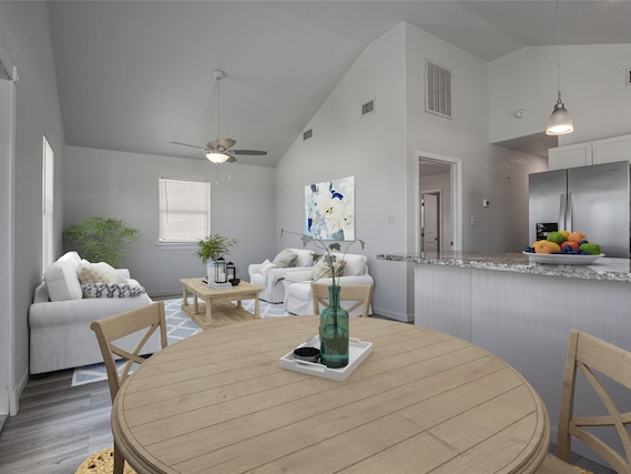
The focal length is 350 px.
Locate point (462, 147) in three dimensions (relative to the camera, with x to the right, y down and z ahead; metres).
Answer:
(2.02, -1.23, 4.90)

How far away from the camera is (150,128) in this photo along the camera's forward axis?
5657 mm

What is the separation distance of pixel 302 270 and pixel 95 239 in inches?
134

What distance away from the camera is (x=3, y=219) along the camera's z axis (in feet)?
6.72

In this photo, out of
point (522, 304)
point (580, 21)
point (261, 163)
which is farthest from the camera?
point (261, 163)

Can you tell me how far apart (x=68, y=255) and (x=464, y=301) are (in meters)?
4.04

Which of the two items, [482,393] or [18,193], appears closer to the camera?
[482,393]

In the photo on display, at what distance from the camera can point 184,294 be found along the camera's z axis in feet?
16.1

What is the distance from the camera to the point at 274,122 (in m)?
6.09

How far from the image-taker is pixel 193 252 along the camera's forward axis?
6.59m

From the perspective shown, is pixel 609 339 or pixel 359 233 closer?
pixel 609 339

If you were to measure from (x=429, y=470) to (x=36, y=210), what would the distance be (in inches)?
130

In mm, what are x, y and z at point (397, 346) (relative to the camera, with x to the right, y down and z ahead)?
(299, 402, 1299)

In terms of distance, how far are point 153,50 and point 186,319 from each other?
335 centimetres

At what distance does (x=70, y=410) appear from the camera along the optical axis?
7.25 ft

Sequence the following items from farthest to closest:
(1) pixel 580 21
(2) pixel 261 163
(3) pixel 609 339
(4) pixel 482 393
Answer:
1. (2) pixel 261 163
2. (1) pixel 580 21
3. (3) pixel 609 339
4. (4) pixel 482 393

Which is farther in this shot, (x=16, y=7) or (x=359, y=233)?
(x=359, y=233)

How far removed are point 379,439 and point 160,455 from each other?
1.41 feet

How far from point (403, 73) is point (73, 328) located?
4303 millimetres

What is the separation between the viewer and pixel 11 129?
2.11 m

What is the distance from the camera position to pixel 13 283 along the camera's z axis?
2.14m

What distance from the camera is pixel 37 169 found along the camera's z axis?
281 cm

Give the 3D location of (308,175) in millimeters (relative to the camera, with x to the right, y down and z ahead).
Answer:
(-122, -1086, 6304)
